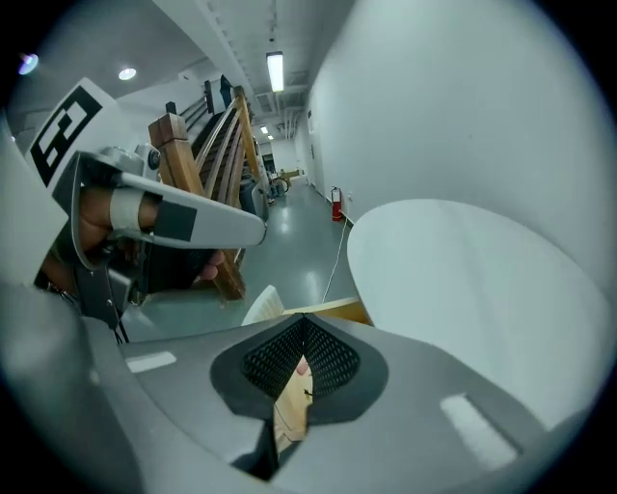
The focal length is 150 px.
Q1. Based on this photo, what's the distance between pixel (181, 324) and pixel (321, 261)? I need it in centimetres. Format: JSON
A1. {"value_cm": 140.6}

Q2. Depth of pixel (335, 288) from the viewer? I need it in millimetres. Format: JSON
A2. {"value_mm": 1084}

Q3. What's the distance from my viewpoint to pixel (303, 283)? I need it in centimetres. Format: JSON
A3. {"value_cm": 120.6}

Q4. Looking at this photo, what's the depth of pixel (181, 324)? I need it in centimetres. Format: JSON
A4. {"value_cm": 93.4}

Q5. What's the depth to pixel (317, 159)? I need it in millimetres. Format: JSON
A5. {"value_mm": 2726}

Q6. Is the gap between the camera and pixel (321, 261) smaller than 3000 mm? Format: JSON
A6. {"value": true}

